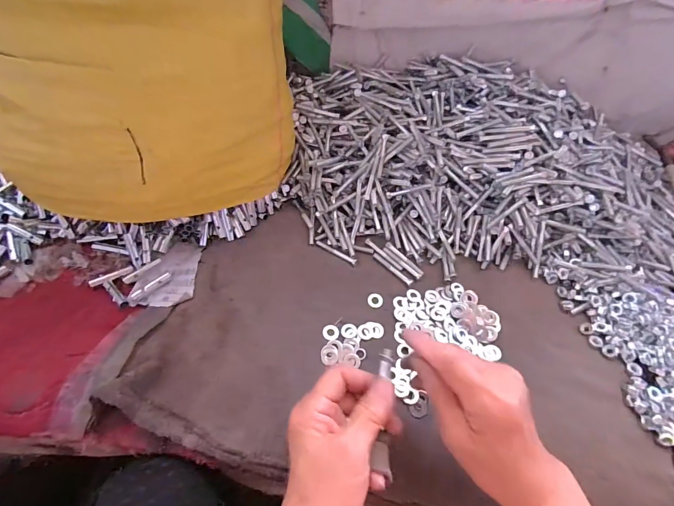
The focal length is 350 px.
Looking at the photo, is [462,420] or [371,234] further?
[371,234]

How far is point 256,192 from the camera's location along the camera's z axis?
1.420 feet

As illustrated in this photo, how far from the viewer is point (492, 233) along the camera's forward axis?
426 mm

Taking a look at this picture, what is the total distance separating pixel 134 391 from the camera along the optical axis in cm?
29.3

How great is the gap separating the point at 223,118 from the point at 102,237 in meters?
0.20

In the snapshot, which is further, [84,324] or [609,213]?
[609,213]

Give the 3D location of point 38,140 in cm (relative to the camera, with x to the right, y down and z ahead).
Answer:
(-29.4, -11.0, 34.4)

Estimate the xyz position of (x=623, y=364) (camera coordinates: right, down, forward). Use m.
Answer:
(0.296, 0.115, 0.362)

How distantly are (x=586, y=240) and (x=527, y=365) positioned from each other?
18.2 centimetres

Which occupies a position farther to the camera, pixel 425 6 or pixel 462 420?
pixel 425 6

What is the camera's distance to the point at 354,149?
0.46 metres

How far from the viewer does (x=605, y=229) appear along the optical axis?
42.9cm

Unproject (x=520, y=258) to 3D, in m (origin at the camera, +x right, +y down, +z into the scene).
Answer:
(0.226, 0.006, 0.431)

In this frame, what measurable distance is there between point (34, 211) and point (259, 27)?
0.34 metres

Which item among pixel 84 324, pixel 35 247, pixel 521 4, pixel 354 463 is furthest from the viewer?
pixel 521 4

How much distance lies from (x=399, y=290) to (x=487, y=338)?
0.10 meters

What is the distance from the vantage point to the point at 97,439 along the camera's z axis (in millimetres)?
293

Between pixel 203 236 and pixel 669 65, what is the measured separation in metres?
0.68

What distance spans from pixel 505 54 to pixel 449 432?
51.8 cm

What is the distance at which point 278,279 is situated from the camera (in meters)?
0.39

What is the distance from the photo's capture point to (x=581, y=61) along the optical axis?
1.642 ft

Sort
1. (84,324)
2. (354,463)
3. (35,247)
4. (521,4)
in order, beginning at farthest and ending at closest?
(521,4), (35,247), (84,324), (354,463)

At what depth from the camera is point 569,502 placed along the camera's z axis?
0.24m
